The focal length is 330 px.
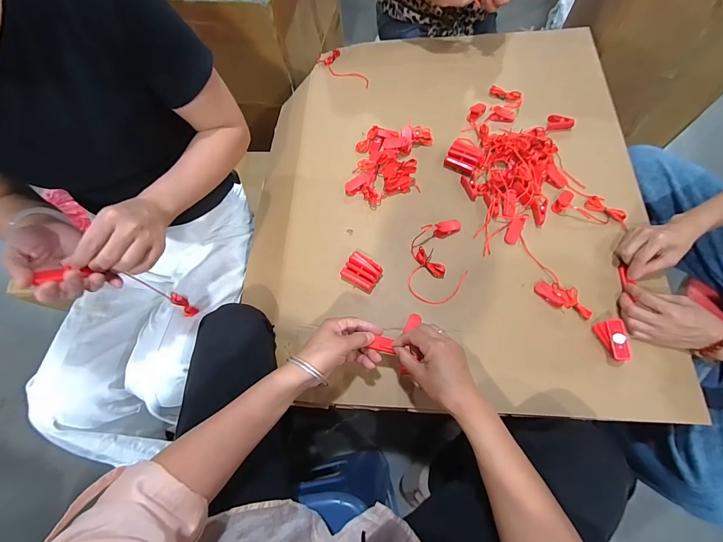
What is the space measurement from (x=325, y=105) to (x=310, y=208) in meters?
0.255

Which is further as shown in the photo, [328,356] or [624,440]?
[624,440]

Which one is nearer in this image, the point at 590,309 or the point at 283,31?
the point at 590,309

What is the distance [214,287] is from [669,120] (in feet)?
3.867

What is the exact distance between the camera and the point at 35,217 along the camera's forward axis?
1.394ft

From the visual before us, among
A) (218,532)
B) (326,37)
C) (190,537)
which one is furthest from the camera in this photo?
(326,37)

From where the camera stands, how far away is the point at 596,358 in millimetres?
507

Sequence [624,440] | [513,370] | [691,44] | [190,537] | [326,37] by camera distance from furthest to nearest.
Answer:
[326,37], [691,44], [624,440], [513,370], [190,537]

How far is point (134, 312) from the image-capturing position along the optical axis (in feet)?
2.000

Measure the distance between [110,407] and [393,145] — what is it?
67.1cm

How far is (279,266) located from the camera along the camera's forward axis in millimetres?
603

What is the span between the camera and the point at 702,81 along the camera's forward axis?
0.771 m

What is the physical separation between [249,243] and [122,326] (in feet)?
0.887

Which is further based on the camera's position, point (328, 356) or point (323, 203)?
point (323, 203)

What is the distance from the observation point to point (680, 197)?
2.038 ft

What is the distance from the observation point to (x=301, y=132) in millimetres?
714

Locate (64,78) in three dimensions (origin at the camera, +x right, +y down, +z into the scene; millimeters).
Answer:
(-340, -221, 378)

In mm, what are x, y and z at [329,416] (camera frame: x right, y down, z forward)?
(-86, 388, 878)

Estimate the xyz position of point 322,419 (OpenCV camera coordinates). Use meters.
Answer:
(-0.103, 0.391, 0.871)

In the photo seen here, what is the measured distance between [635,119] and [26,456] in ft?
6.121

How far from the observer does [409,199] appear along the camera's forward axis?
62.3 cm

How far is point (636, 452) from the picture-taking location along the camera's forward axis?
581mm

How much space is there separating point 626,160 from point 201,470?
83.8 centimetres
